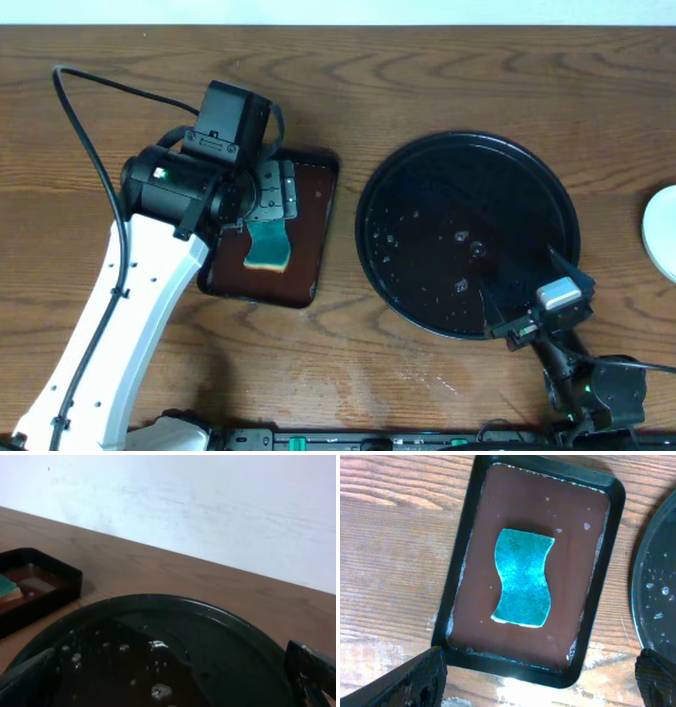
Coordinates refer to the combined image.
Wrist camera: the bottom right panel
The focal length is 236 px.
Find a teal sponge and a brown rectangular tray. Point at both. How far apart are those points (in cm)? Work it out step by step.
Teal sponge: pixel (522, 577), depth ≈ 29.3 cm
Brown rectangular tray: pixel (598, 497), depth ≈ 31.9 cm
Gap across the image ≈ 14.8 cm
Depth gap = 31.9 - 29.3 = 2.6 cm
Straight-line distance = sqrt(gap across the image^2 + depth gap^2) = sqrt(14.8^2 + 2.6^2) = 15.0 cm
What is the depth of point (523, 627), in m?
0.32
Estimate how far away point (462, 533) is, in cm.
29.3
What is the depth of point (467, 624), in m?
0.32
